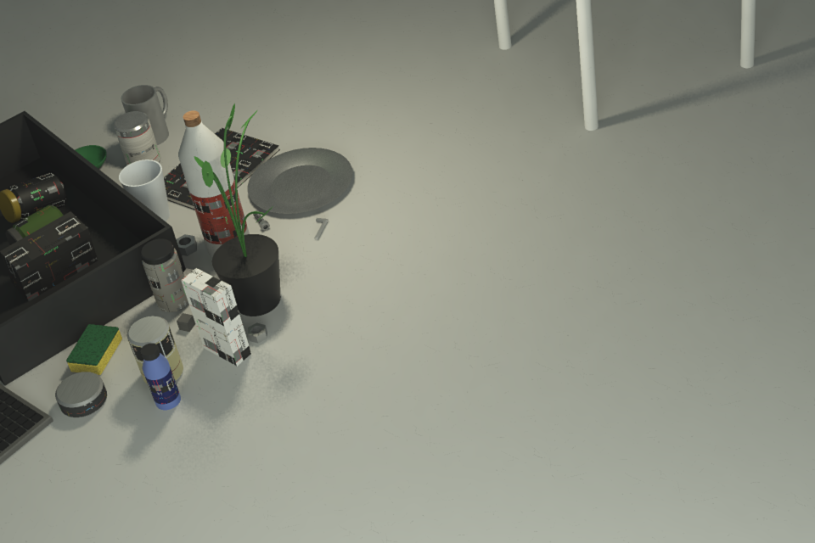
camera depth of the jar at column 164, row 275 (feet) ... 8.2
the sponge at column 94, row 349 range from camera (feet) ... 8.1
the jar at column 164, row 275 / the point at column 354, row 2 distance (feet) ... 3.7
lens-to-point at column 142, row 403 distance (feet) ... 7.9
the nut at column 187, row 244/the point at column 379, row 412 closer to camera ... point at column 379, row 412
